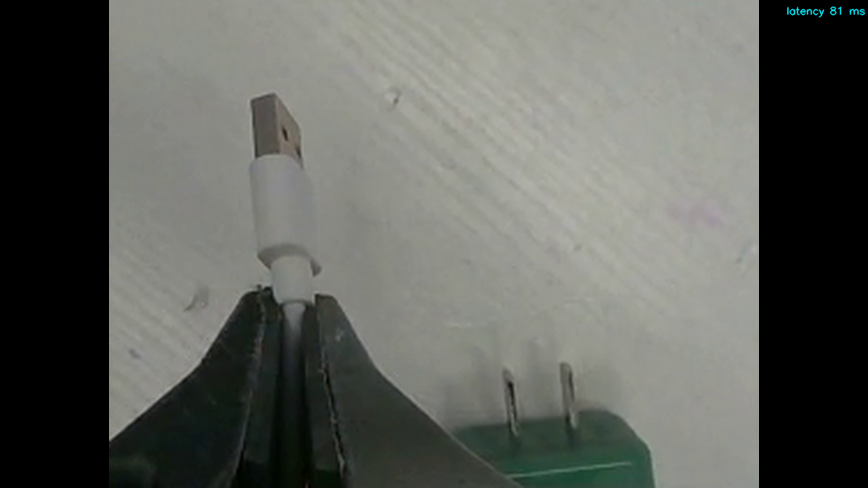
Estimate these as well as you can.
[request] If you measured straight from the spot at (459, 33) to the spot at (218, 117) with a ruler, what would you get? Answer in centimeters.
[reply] 5.8 cm
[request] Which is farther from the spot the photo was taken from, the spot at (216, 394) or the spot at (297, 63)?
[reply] The spot at (297, 63)
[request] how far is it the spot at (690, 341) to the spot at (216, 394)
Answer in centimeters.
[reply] 15.1 cm
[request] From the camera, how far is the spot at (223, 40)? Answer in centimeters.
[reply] 20.3 cm
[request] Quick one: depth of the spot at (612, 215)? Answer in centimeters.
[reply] 21.8 cm
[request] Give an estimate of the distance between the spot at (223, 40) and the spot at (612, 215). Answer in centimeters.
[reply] 9.8 cm
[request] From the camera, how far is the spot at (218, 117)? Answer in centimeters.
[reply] 20.5 cm
